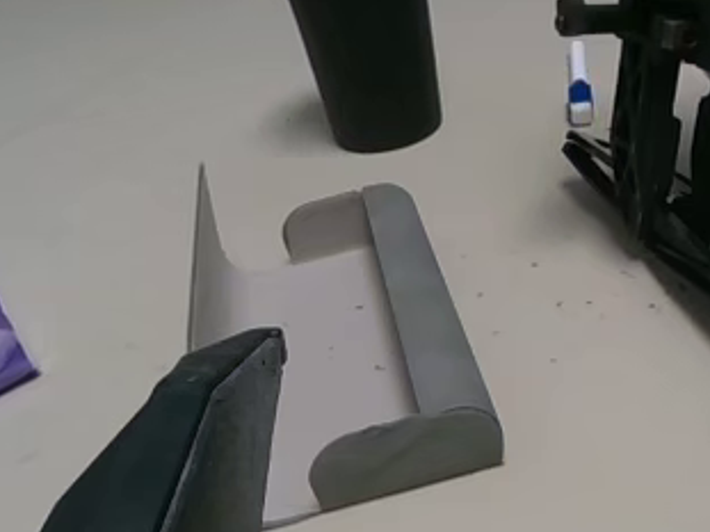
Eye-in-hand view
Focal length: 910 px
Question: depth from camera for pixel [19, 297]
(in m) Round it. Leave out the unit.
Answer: 0.42

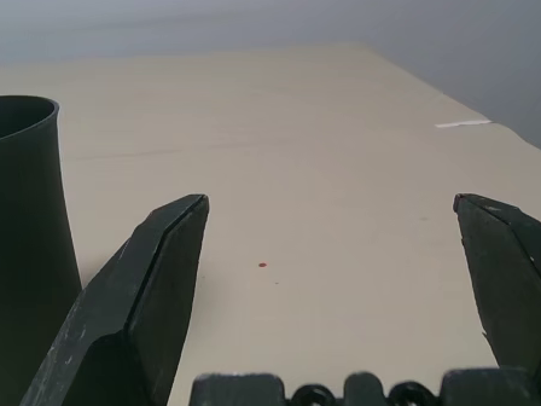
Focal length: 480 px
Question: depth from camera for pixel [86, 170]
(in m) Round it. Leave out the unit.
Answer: 0.42

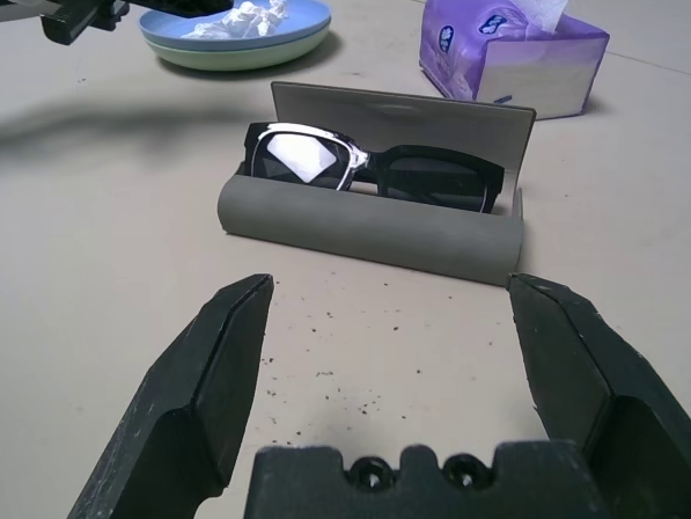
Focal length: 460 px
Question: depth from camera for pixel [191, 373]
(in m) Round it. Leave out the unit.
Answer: 0.08

